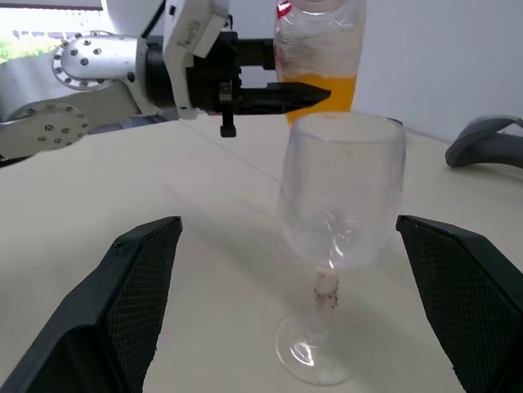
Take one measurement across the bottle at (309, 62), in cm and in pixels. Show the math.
True size ~ 6.2 cm
Edge pixels: (276, 62), (359, 62)
Apparent size = 359 - 276 = 83 px
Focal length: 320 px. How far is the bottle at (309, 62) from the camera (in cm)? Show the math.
Distance from the camera = focal length * true size / apparent size = 320 * 6.2 / 83 = 23.9 cm
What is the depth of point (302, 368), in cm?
23.9
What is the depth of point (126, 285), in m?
0.06
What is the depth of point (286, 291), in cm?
30.4
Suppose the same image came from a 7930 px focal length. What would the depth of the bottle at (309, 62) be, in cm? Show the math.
Distance from the camera = focal length * true size / apparent size = 7930 * 6.2 / 83 = 592.4 cm
